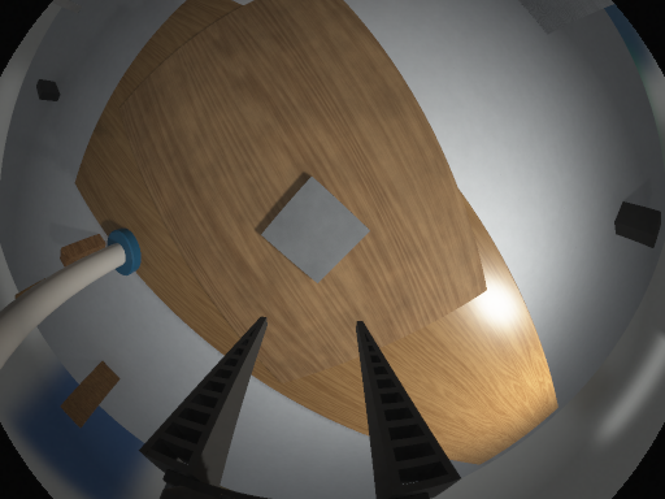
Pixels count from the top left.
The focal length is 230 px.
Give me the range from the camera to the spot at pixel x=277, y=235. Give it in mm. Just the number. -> 311
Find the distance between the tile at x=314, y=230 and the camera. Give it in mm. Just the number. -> 309
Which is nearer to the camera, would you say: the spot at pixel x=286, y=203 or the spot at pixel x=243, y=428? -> spot at pixel x=286, y=203
